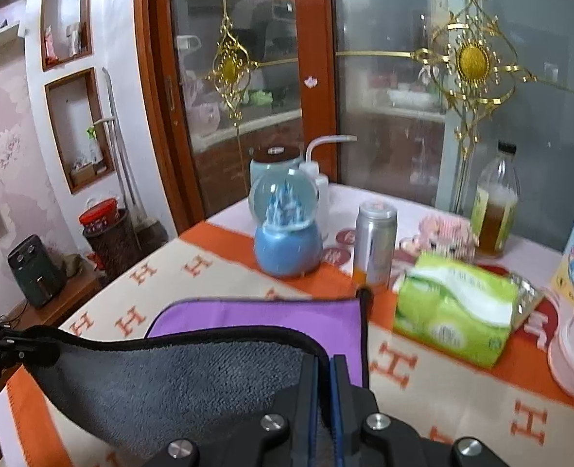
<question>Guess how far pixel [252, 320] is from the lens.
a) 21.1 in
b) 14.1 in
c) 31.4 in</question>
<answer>b</answer>
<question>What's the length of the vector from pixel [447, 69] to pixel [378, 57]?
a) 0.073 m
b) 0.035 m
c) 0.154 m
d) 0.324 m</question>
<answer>c</answer>
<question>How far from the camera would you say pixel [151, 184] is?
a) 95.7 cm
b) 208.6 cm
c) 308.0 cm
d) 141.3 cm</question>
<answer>d</answer>
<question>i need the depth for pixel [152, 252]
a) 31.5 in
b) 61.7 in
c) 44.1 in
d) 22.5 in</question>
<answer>b</answer>
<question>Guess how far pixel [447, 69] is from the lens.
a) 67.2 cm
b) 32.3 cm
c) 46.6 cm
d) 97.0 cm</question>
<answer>c</answer>
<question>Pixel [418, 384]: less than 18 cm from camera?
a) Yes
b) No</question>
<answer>b</answer>
